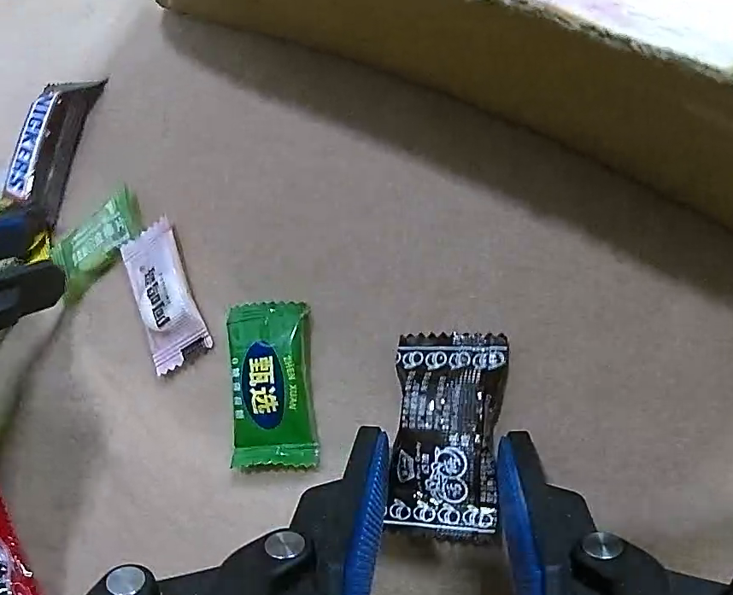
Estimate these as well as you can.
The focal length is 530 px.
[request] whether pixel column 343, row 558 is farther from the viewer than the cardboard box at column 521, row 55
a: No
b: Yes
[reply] a
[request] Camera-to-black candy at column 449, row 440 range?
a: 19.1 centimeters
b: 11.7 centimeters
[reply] b
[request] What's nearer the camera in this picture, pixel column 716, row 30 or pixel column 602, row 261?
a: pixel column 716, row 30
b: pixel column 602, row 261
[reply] a
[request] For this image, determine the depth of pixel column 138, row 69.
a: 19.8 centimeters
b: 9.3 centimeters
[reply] a
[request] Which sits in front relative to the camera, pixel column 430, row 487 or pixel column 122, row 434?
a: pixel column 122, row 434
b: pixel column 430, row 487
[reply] b
